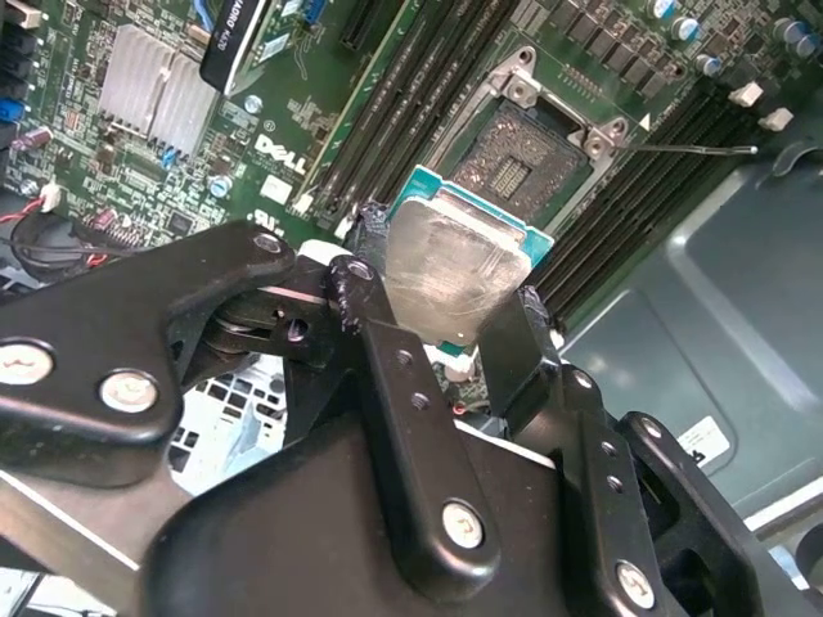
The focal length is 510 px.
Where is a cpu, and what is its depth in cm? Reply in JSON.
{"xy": [458, 264], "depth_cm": 14.4}
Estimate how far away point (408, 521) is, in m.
0.060
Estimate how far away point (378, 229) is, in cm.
13.5
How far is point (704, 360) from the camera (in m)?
0.218
